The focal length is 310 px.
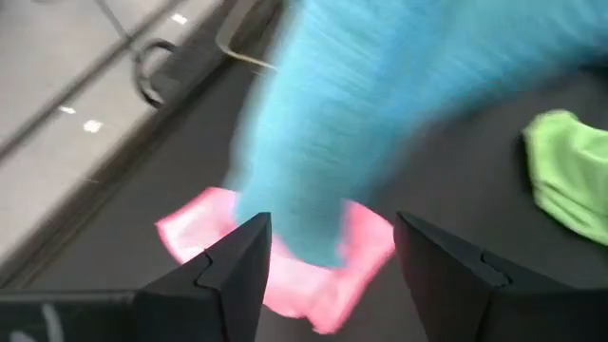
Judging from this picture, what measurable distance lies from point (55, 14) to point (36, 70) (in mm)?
376

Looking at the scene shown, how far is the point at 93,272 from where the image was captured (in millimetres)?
353

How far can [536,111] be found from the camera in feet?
1.382

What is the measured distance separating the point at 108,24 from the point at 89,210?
169.5cm

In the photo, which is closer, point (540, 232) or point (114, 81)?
point (540, 232)

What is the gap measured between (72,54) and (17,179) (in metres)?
0.680

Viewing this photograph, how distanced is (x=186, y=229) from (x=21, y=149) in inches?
59.73

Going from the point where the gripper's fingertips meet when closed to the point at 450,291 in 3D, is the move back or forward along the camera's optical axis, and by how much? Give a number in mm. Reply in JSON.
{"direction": "back", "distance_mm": 37}

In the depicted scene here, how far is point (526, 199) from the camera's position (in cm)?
37.6

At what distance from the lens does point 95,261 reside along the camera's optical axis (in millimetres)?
357

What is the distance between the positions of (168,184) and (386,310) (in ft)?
0.992

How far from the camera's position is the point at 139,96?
142.8cm

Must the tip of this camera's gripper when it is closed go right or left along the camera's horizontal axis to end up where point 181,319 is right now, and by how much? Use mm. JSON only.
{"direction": "left", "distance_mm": 29}

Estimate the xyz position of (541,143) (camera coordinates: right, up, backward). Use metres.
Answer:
(0.298, 0.038, -0.384)

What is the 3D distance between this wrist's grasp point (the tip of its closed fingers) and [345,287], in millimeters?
256

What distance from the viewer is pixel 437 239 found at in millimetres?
81

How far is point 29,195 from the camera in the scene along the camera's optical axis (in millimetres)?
1264

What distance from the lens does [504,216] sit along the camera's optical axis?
0.369 m

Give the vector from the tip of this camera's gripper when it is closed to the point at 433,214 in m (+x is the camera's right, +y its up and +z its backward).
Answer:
(0.144, -0.030, -0.263)

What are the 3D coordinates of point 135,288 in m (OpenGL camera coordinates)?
(-0.195, -0.130, -0.347)

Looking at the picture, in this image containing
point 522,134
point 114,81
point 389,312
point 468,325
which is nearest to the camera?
point 468,325

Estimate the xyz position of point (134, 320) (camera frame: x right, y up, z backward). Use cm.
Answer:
(-2.0, -1.7, -3.5)

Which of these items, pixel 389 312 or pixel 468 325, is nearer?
pixel 468 325

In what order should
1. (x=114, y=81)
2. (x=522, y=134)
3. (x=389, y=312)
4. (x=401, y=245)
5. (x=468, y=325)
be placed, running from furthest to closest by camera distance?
(x=114, y=81), (x=522, y=134), (x=389, y=312), (x=401, y=245), (x=468, y=325)

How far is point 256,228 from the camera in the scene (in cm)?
8.9

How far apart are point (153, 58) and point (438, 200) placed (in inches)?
50.75

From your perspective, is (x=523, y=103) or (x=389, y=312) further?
(x=523, y=103)
